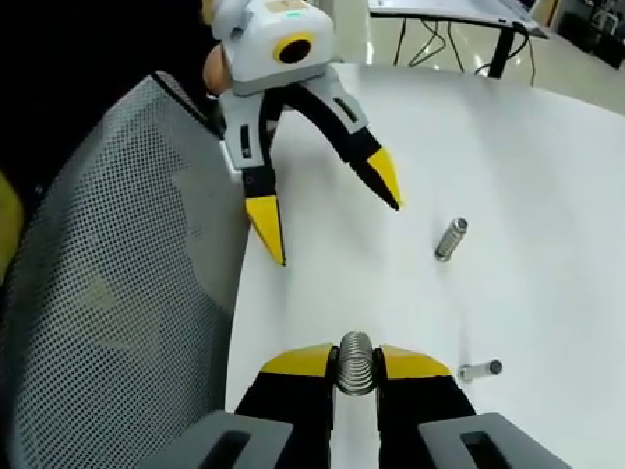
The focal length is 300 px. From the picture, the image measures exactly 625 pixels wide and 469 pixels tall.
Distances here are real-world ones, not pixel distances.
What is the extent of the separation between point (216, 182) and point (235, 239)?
62 millimetres

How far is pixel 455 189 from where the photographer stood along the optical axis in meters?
0.305

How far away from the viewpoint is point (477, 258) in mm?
260

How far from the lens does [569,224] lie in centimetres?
26.3

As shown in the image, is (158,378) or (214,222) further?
(214,222)

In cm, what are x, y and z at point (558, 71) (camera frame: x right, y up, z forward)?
(244.3, 164.9, 186.1)

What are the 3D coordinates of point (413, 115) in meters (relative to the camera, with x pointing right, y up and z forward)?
(0.140, 0.168, 0.374)

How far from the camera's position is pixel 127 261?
19.9 cm

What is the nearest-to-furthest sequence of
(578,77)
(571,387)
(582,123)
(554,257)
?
(571,387)
(554,257)
(582,123)
(578,77)

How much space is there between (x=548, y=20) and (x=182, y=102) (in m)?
5.002

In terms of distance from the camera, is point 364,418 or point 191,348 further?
point 191,348

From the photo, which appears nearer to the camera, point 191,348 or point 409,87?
point 191,348

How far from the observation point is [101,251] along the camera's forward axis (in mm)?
180

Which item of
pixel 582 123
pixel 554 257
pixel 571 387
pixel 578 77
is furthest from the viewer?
pixel 578 77

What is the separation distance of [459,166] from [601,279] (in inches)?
9.34

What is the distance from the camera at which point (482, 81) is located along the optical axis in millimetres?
418

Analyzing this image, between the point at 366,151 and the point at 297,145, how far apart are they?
160 millimetres

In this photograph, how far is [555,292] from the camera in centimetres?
22.7

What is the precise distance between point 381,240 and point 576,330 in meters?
0.238

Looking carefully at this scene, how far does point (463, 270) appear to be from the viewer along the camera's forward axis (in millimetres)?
257

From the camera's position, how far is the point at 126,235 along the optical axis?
19.9cm

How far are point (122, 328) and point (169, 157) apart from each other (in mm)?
149

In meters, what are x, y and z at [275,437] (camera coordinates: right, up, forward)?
(-0.010, -0.045, 0.055)
